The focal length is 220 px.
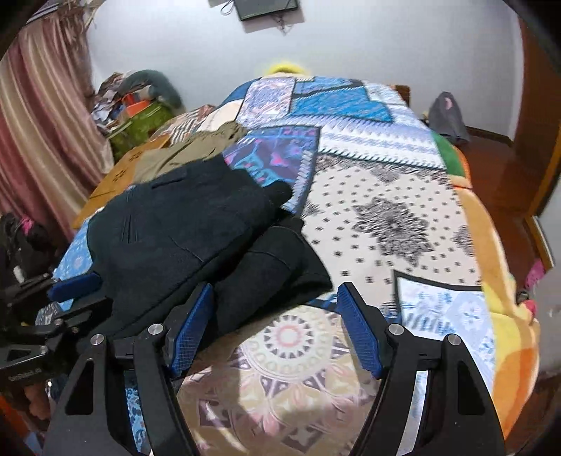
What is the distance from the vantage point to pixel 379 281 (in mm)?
160

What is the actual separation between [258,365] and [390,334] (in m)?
0.078

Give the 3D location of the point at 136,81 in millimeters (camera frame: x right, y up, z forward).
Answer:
(-1092, 1203, 1131)

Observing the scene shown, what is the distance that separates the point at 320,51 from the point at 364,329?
1.608m

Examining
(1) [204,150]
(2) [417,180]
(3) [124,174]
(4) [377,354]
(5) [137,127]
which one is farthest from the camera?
(5) [137,127]

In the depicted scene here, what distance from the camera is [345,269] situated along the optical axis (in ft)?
0.539

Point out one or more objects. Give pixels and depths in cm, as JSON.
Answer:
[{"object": "patchwork bedspread", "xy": [385, 218], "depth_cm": 21.9}]

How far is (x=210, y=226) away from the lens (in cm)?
15.1

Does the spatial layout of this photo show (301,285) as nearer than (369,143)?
Yes

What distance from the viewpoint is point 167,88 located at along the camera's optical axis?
126.6 cm

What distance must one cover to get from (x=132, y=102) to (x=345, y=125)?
1710 mm

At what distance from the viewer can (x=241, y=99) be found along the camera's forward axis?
0.632 metres

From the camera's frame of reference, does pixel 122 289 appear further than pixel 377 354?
Yes

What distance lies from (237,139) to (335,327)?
1.348 feet

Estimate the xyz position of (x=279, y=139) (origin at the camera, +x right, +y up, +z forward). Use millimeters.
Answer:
(9, 160, 346)

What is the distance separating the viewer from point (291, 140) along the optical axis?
342 mm

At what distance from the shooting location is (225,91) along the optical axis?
1.384m

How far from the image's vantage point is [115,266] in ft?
0.434
